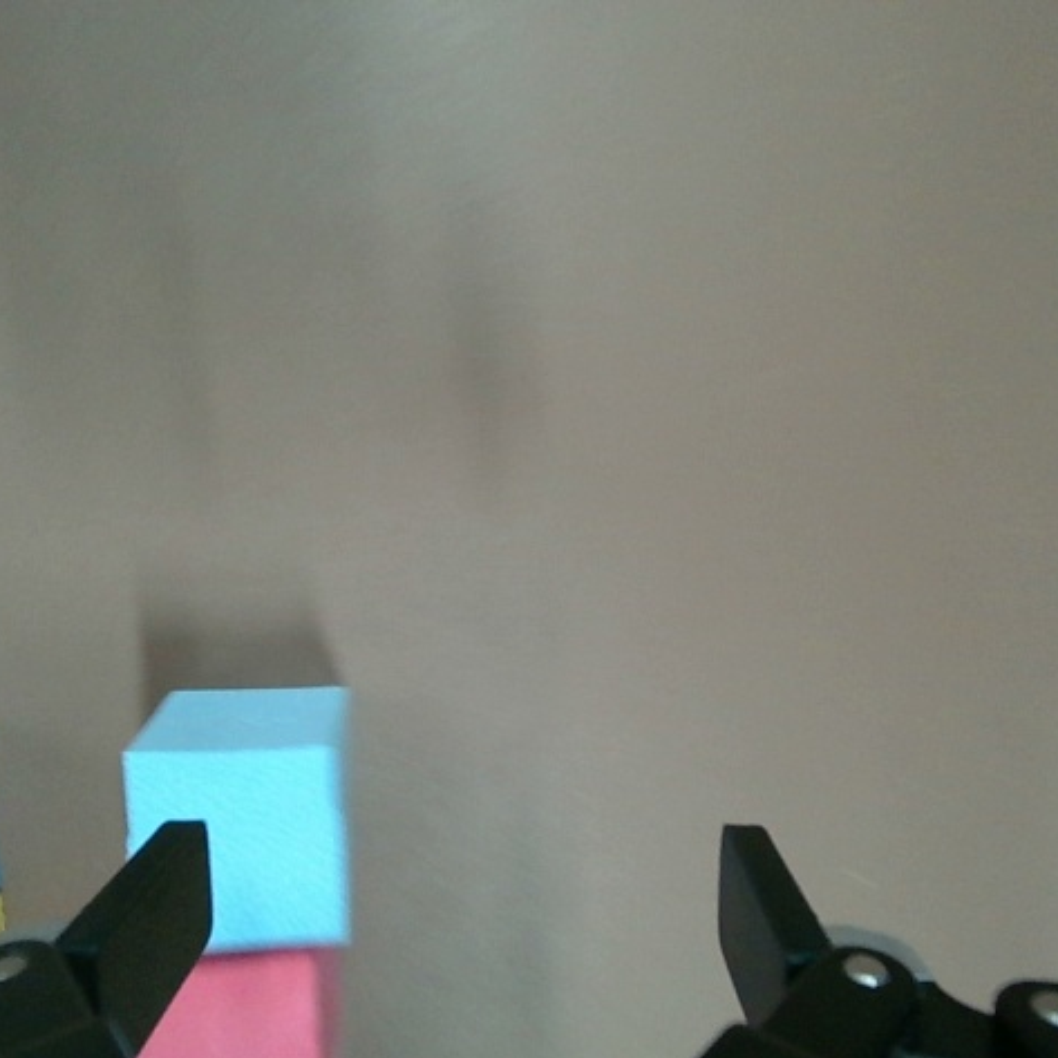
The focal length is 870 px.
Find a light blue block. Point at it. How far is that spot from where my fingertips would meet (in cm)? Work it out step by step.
Where the fingertips would meet: at (464, 874), depth ≈ 16.4 cm
Light blue block: at (247, 761), depth ≈ 24.1 cm
Forward = object depth − fingertip depth = 24.1 − 16.4 = 7.7 cm
Right of the fingertips ≈ -6.5 cm
Down from the fingertips ≈ -0.2 cm
Total distance = √(forward² + right² + down²) = √(7.7² + (-6.5)² + (-0.2)²) = 10.1 cm
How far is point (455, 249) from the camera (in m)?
0.290
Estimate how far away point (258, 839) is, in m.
0.243
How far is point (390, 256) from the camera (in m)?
0.288
